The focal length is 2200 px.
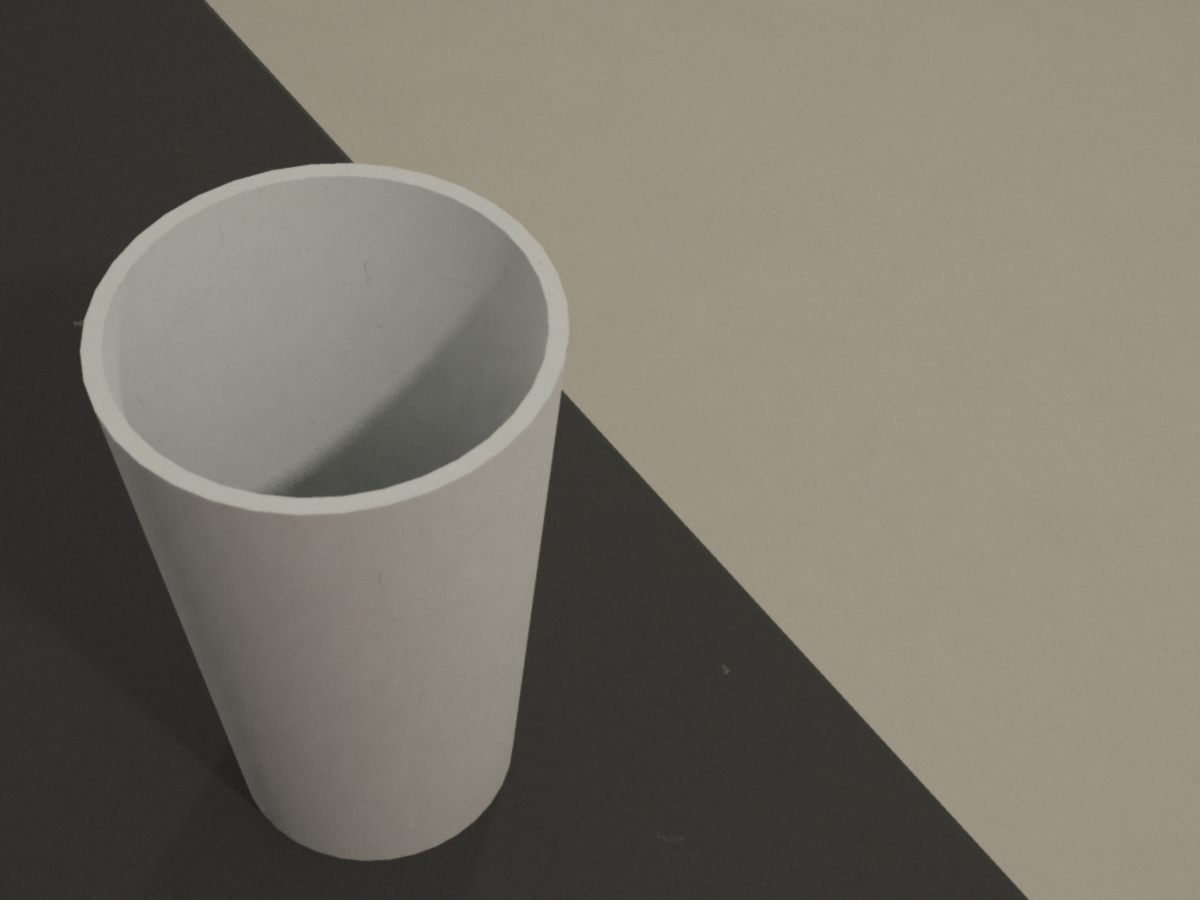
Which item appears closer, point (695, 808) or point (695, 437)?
point (695, 808)

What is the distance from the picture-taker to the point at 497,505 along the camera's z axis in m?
0.325

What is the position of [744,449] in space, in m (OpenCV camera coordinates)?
(0.088, 0.000, 1.334)

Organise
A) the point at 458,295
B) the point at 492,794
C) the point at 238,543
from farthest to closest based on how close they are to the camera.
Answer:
the point at 492,794, the point at 458,295, the point at 238,543

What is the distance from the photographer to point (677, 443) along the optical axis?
1.337 metres

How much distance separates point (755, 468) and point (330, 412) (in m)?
0.949

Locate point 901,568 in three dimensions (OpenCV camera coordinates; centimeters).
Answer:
(17.5, 6.9, 127.6)

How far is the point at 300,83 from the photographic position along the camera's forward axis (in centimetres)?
155.4

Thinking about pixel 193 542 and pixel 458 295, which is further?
pixel 458 295

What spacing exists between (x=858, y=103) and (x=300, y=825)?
1.216 m

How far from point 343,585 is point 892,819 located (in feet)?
0.435

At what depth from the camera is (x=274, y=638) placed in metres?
0.336

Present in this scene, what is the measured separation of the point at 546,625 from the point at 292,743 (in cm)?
8.1

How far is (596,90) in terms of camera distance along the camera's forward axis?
1.552 meters

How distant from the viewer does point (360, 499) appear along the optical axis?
0.308 metres

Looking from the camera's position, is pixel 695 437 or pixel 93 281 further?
pixel 695 437

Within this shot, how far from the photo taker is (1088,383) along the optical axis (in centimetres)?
137.2

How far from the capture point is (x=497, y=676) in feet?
1.211

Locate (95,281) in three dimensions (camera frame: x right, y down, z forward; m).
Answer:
(-0.113, -0.038, 0.495)

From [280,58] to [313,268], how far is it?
49.09 inches

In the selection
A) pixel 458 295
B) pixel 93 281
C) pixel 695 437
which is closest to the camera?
pixel 458 295

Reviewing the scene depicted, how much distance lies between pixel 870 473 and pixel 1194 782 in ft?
0.876

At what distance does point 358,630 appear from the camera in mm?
333
